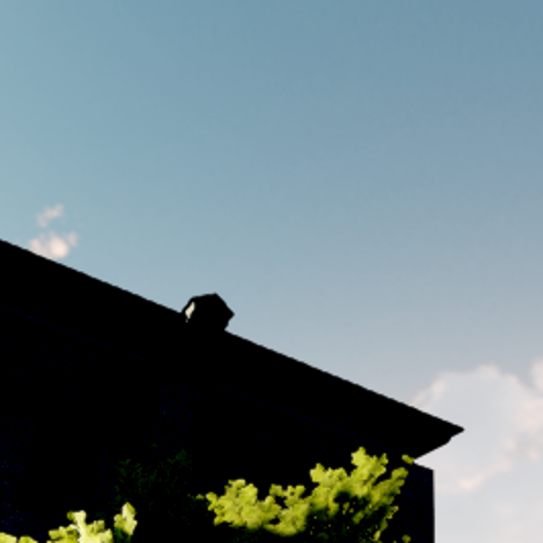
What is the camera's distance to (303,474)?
37.1 ft

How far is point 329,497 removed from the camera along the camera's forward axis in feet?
20.9

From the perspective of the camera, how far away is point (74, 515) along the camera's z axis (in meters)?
5.53

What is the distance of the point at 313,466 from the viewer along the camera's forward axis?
452 inches

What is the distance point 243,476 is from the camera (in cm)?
1103

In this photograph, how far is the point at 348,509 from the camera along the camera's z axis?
21.4 ft

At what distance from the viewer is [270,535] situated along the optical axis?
6138 millimetres
